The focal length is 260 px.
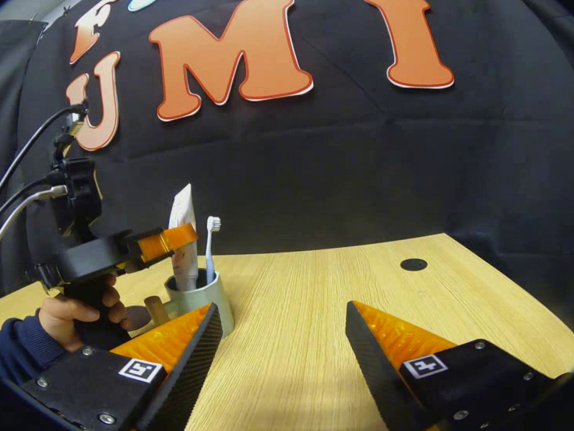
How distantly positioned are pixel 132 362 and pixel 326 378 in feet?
0.776

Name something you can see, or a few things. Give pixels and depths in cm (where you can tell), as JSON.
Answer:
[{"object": "pale cup", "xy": [203, 297], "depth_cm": 28.9}, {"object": "toothbrush", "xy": [210, 266]}, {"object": "desktop", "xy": [307, 350], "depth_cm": 28.1}, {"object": "dark sleeve", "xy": [12, 350]}]

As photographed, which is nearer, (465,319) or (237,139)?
(465,319)

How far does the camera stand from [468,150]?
0.448 metres

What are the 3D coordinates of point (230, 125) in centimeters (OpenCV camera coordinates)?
(-11.3, -21.2, 49.1)

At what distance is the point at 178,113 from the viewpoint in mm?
487

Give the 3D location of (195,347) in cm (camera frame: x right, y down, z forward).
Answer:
(-4.0, 6.6, 9.4)

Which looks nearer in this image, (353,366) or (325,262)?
(353,366)

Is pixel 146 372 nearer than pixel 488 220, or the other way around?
pixel 146 372

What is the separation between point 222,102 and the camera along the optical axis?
469 millimetres

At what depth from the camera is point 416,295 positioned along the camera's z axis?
0.347 metres

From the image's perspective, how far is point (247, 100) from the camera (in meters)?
0.466

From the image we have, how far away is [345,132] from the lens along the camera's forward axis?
47.5 centimetres

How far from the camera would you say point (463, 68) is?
370mm

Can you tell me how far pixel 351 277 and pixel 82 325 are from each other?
0.419 metres

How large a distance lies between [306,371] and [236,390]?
0.084 m

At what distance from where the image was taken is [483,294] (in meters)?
0.292
